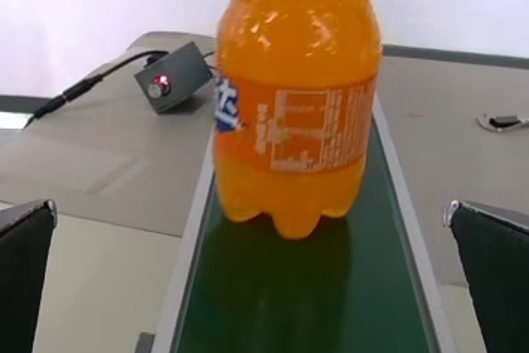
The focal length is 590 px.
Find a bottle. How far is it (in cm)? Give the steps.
Pixel: (302, 86)
Opposite edges: (219, 29), (380, 39)
Apparent span = sqrt((380 - 219)**2 + (39 - 29)**2) = 161 px
Physical span ~ 6.0 cm
Distance = focal length * physical span / apparent span = 590 * 6.0 / 161 = 22.0 cm
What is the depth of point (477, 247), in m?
0.094
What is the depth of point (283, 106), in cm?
21.3
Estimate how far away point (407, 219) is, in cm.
23.8
